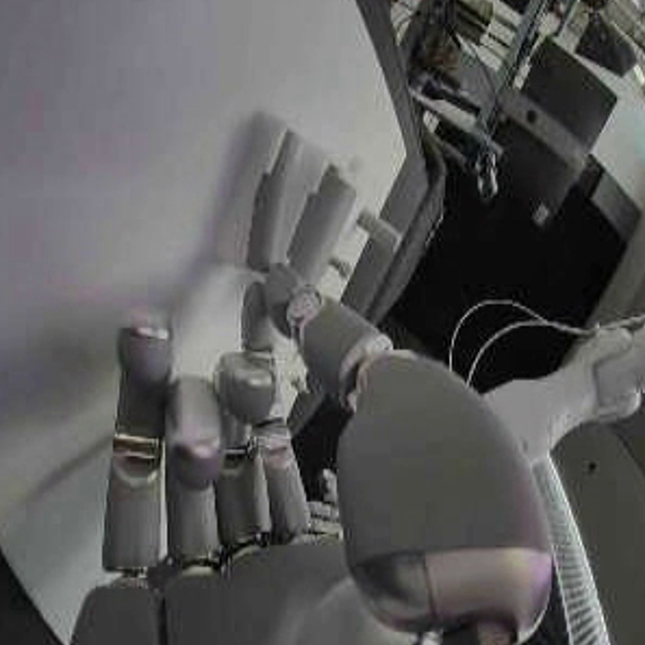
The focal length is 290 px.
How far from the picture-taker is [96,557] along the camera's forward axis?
134 mm

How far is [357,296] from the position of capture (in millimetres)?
534

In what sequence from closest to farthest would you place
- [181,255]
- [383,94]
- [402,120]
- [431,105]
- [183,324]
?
[181,255]
[183,324]
[383,94]
[402,120]
[431,105]

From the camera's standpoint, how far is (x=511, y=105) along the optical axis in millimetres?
860

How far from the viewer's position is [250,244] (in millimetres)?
134

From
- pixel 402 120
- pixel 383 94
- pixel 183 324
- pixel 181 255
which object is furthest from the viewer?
pixel 402 120

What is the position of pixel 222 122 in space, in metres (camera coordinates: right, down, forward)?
(-0.036, -0.061, 0.098)

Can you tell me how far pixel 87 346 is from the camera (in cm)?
8.6

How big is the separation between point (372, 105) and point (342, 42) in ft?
0.24

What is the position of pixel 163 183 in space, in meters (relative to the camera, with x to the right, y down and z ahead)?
(-0.054, -0.040, 0.089)

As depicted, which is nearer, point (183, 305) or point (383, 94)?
point (183, 305)

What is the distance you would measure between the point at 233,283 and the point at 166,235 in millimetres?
57

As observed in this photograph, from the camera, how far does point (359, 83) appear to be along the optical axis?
0.17 m

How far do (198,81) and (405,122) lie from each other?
0.890ft

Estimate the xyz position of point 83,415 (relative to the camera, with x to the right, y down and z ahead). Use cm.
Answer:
(-10.0, 2.8, 9.4)

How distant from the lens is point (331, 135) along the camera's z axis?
0.17 meters

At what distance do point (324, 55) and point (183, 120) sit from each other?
0.263 ft

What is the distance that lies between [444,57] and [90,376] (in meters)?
1.31

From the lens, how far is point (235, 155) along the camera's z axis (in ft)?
0.37

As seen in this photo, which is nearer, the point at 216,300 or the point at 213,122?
the point at 213,122

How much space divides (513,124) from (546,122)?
0.13 meters

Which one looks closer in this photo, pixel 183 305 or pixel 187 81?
pixel 187 81

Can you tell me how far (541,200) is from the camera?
0.93 m
